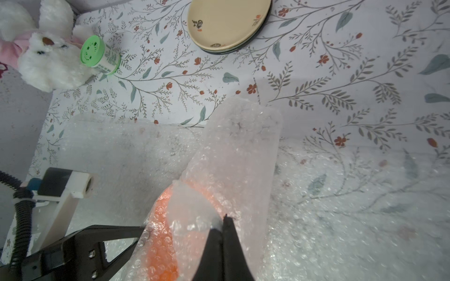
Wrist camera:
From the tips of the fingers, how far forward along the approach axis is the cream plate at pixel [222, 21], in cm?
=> 28.4
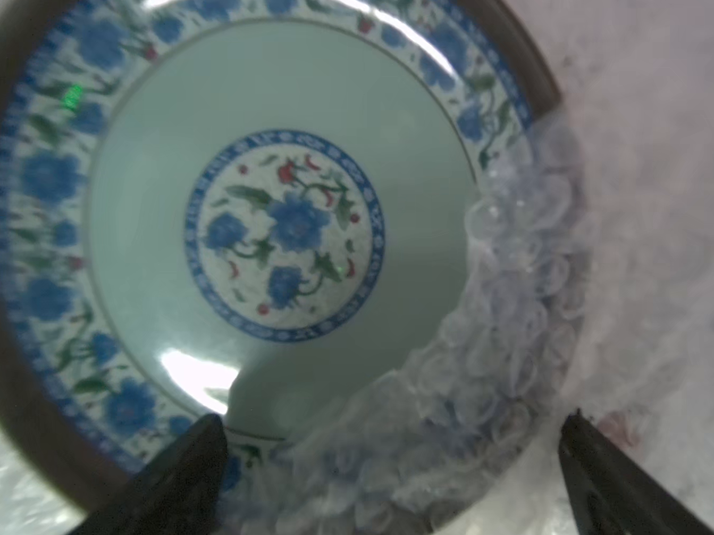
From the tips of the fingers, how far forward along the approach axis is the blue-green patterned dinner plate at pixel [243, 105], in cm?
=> 4.1
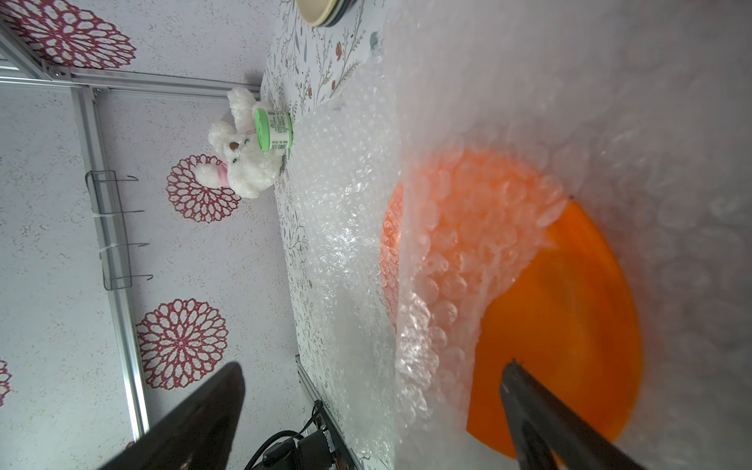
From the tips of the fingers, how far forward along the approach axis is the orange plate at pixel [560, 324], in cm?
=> 2.1
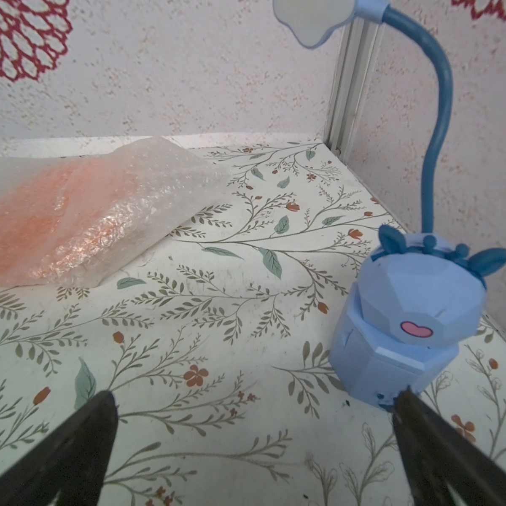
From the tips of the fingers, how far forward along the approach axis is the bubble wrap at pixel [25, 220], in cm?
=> 16.4
